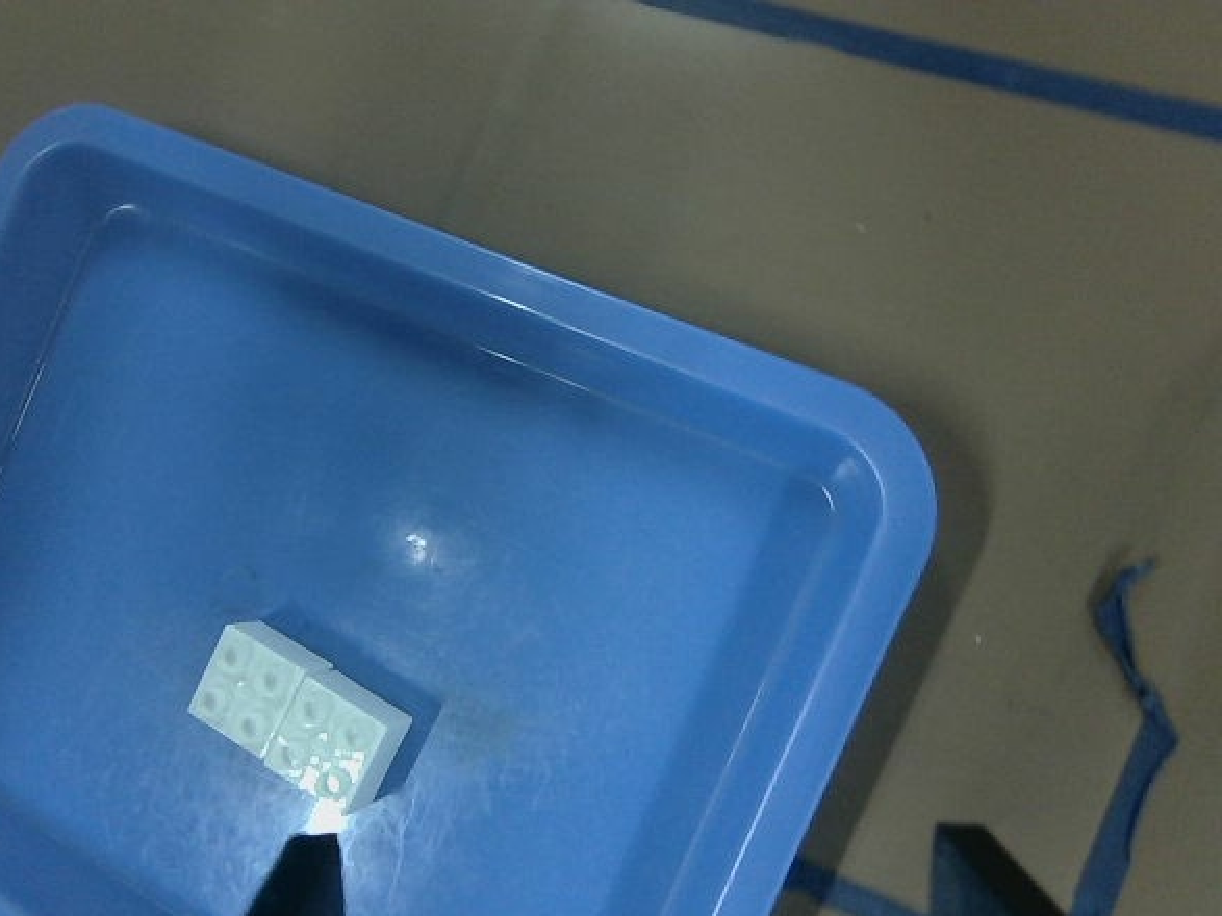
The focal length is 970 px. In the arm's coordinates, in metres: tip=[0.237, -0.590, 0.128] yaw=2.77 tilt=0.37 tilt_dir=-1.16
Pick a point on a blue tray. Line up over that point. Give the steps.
Blue tray: at (608, 540)
Where the gripper would land: (721, 757)
Offset right in the image ≈ -0.031 m
Offset up in the image ≈ 0.065 m
Image right, in the arm's axes = (cos(yaw), sin(yaw)) = (cos(2.77), sin(2.77)) = (-0.932, 0.363)
Image up, in the arm's axes = (-sin(yaw), cos(yaw)) = (-0.363, -0.932)
Move = offset right × image right + offset up × image up = -0.031 × (-0.932, 0.363) + 0.065 × (-0.363, -0.932) = (0.005, -0.072) m
Goal = tip + move = (0.237, -0.590) + (0.005, -0.072) = (0.242, -0.662) m
Distance to move = √(0.005² + (-0.072)²) = 0.072 m
Lined up already (within 0.02 m)? 0.072 ≥ 0.02, so no
